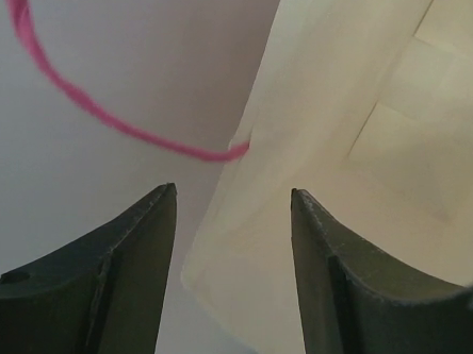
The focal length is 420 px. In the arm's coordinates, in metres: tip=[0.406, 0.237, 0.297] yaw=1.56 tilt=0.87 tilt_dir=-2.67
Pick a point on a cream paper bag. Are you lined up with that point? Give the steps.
Cream paper bag: at (420, 96)
Spot straight below the gripper: (382, 126)
Error right in the picture ≈ 0.033 m
Error up in the picture ≈ 0.029 m
Picture right, in the arm's axes = (cos(yaw), sin(yaw)) = (cos(1.56), sin(1.56)) = (0.011, 1.000)
Picture up, in the arm's axes = (-sin(yaw), cos(yaw)) = (-1.000, 0.011)
Move = error right * picture right + error up * picture up = 0.033 * (0.011, 1.000) + 0.029 * (-1.000, 0.011) = (-0.029, 0.033) m
Goal = tip + move = (0.406, 0.237) + (-0.029, 0.033) = (0.377, 0.270) m
Length of the move = sqrt((-0.029)^2 + 0.033^2) = 0.044 m
Lined up (within 0.02 m)? 0.044 >= 0.02, so no
